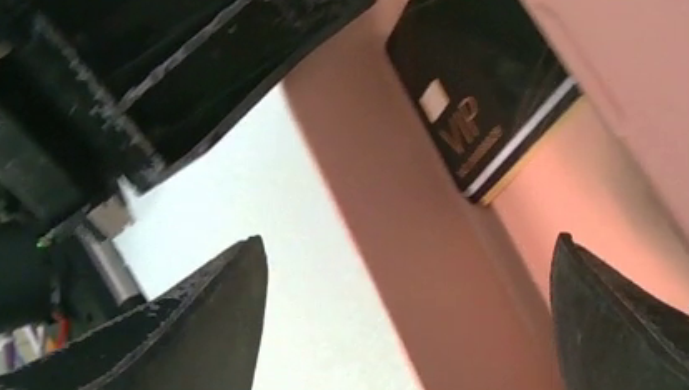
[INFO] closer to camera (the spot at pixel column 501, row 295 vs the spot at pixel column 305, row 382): spot at pixel column 501, row 295
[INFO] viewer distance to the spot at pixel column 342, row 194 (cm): 20
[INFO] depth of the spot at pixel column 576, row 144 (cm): 17
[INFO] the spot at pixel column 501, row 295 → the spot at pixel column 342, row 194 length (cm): 5
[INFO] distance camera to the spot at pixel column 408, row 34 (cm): 21
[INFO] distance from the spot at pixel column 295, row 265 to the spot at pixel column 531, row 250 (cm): 14
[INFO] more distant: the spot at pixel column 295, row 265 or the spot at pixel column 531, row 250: spot at pixel column 295, row 265
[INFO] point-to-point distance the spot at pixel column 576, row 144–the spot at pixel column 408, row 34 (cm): 6
